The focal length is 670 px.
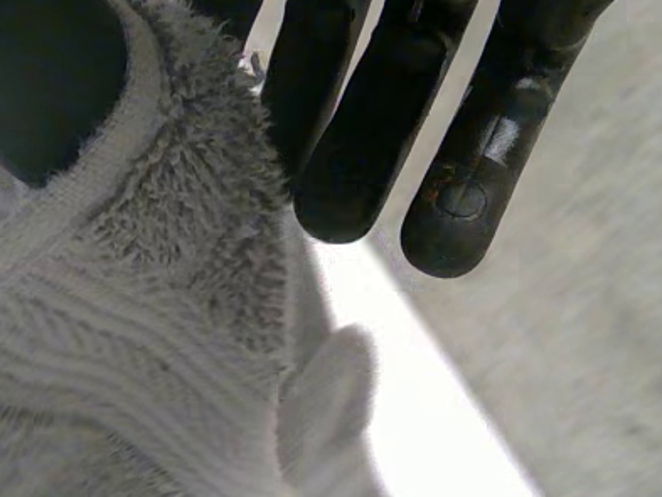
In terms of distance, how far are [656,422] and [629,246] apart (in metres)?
0.15

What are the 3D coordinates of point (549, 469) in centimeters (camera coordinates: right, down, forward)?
(20.4, 20.8, 65.0)

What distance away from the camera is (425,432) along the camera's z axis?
55.7 centimetres

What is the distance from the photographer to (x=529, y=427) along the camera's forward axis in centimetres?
65.6

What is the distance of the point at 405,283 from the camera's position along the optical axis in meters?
0.70

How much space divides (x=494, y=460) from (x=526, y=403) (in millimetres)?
67

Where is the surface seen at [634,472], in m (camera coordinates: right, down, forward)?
(0.267, 0.200, 0.623)

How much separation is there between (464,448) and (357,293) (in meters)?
0.16

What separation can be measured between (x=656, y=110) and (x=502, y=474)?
0.34 meters

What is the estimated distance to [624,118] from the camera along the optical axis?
61.4 cm

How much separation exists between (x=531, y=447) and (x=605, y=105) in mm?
321

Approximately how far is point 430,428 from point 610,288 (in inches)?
8.15

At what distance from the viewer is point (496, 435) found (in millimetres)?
658

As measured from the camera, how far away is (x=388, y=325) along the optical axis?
61.2 centimetres

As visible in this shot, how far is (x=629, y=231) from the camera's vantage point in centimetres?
61.6

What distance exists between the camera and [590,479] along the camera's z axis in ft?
2.09

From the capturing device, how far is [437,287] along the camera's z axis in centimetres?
68.5

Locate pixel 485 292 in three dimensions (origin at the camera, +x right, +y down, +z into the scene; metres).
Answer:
(0.148, 0.043, 0.667)
